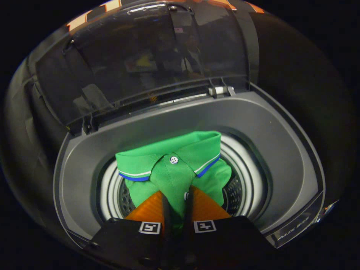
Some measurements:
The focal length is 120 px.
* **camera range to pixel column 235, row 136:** 0.230m
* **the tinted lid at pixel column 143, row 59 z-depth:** 0.150m
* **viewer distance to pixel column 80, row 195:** 0.140m
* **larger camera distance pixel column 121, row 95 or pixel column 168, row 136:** pixel column 168, row 136
